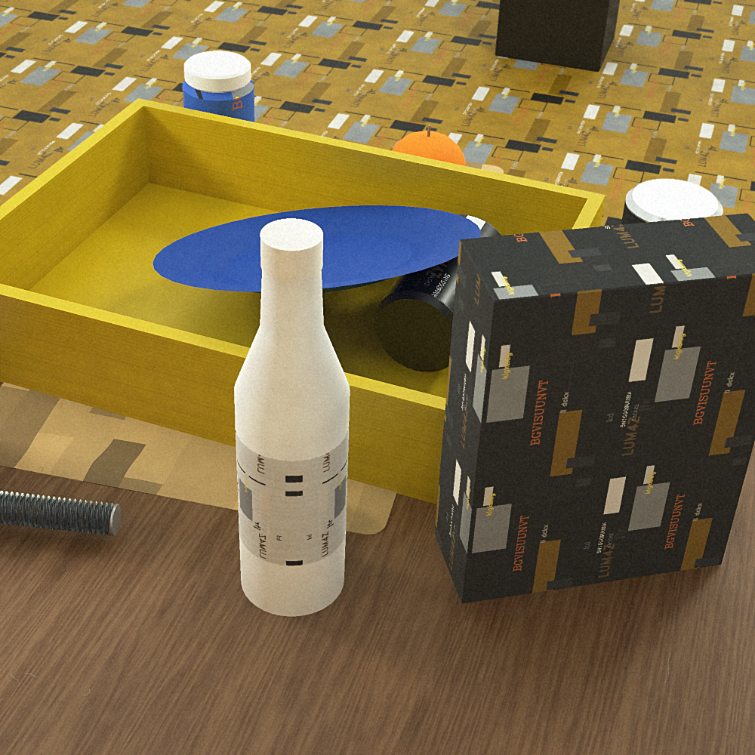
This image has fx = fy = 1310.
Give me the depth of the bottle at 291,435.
660 millimeters from the camera.

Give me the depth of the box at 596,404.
682 millimeters from the camera.

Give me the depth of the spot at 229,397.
831 millimeters from the camera.

